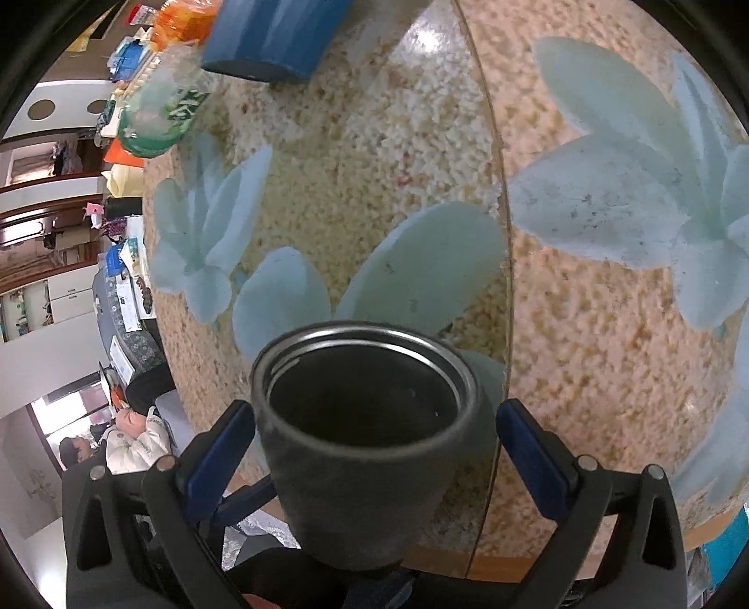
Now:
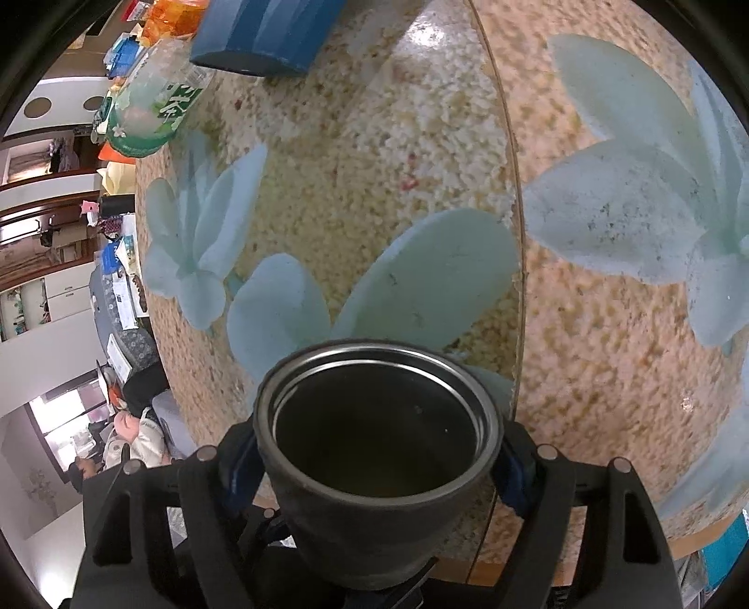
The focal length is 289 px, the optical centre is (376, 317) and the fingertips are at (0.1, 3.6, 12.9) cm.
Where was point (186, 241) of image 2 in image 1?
[194, 237]
